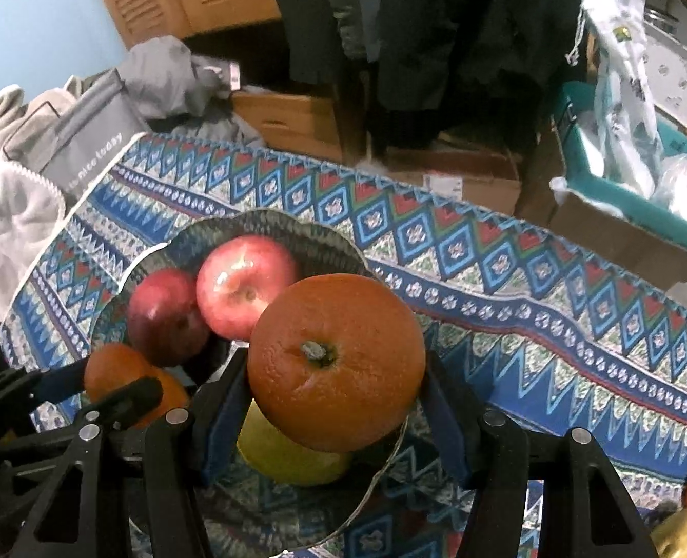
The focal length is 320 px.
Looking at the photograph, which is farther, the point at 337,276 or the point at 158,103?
the point at 158,103

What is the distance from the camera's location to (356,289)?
9.9 centimetres

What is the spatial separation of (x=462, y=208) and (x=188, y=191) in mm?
285

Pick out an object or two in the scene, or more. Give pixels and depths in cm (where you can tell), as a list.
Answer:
- yellow-green apple [678,542]
- teal bin [631,201]
- patterned blue tablecloth [529,314]: 17.3 cm

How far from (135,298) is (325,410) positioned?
18.0 cm

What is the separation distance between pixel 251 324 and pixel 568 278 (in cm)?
21.8

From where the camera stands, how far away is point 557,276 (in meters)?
0.18

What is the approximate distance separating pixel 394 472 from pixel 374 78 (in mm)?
536

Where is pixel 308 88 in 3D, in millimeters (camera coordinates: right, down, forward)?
(-82, -459, 664)

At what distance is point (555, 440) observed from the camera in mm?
65

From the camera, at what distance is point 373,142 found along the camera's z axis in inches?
29.91

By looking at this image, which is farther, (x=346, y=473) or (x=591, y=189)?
(x=591, y=189)

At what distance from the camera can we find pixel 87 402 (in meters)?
0.17

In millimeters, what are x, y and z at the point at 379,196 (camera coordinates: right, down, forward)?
(30, -69, 257)

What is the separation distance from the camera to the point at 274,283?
193 millimetres

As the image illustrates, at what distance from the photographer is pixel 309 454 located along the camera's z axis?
137 mm

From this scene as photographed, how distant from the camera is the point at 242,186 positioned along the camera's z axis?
301 millimetres

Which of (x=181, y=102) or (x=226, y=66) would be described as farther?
(x=226, y=66)
